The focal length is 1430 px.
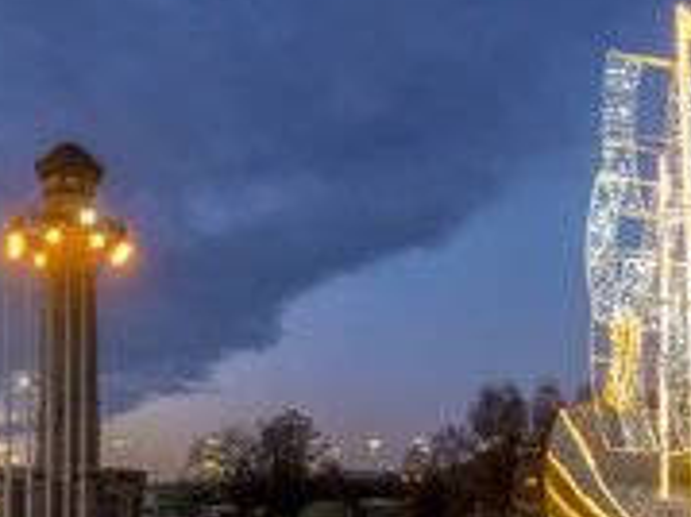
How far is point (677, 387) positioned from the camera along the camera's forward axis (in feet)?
61.3

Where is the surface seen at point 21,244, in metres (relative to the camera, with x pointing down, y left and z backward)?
(-0.31, 7.92, -35.28)

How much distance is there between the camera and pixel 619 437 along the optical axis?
18.7 metres

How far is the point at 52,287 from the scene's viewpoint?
3893 cm

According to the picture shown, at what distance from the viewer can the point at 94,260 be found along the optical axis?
3974cm

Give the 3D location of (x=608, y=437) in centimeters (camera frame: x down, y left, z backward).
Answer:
(237, -347, -1867)

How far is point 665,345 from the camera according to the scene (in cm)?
1810

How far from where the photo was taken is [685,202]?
56.9 feet

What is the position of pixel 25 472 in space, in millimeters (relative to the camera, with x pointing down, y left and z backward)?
(5848, 8706, -38950)

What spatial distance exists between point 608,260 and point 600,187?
3.31 feet

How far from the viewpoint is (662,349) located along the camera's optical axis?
59.3 feet

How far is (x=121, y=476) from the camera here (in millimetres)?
41206

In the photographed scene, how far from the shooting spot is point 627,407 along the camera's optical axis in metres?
19.4
